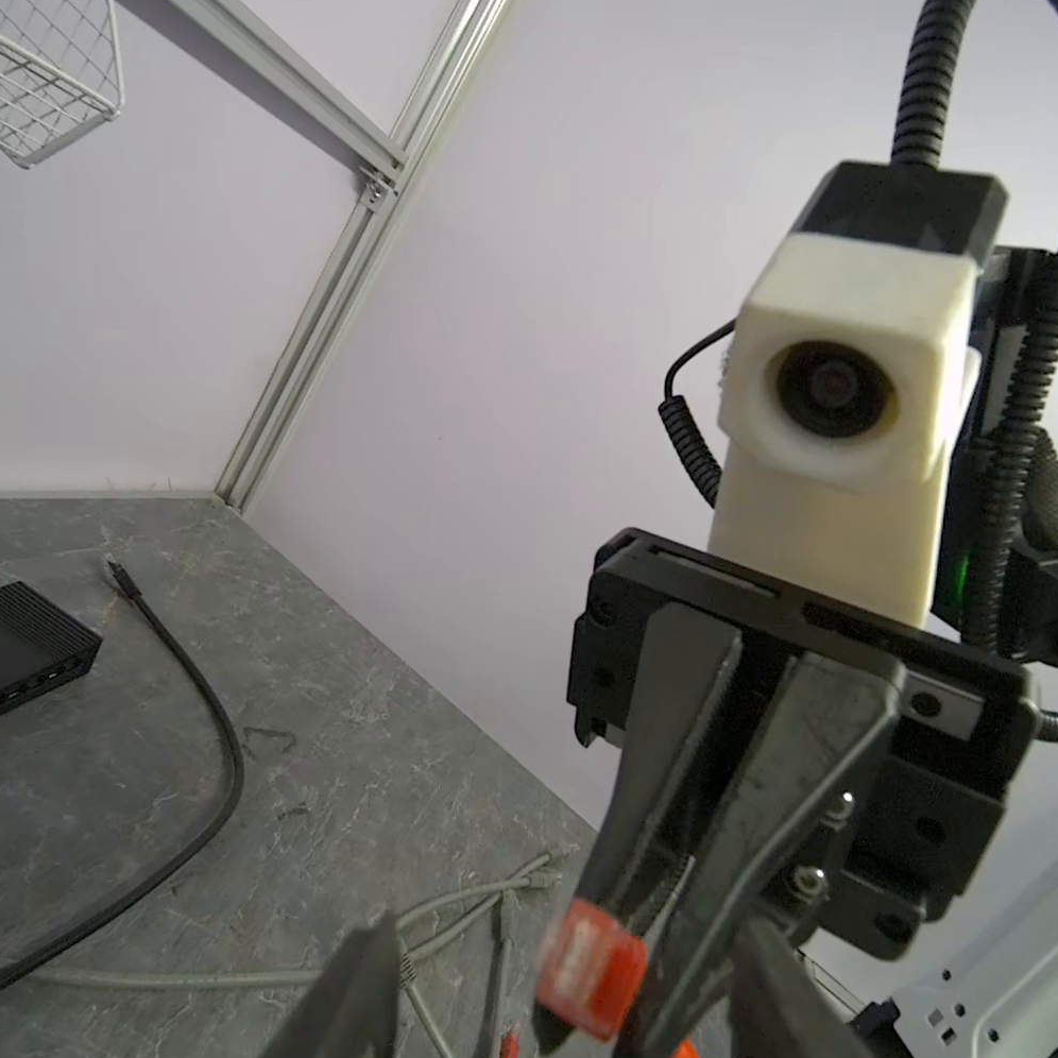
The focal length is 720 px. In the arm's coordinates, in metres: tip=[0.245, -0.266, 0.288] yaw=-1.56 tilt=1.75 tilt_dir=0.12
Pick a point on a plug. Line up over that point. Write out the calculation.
Plug: pixel (591, 965)
Going straight down, the gripper lands: below the picture
Error right in the picture ≈ 0.009 m
Error up in the picture ≈ 0.009 m
Picture right, in the arm's axes = (cos(yaw), sin(yaw)) = (cos(-1.56), sin(-1.56)) = (0.011, -1.000)
Picture up, in the arm's axes = (-sin(yaw), cos(yaw)) = (1.000, 0.011)
Move = error right · picture right + error up · picture up = 0.009 · (0.011, -1.000) + 0.009 · (1.000, 0.011) = (0.009, -0.009) m
Goal = tip + move = (0.245, -0.266) + (0.009, -0.009) = (0.254, -0.275) m
Length of the move = √(0.009² + (-0.009)²) = 0.013 m
Lined up already (within 0.02 m)? 0.013 < 0.02, so yes
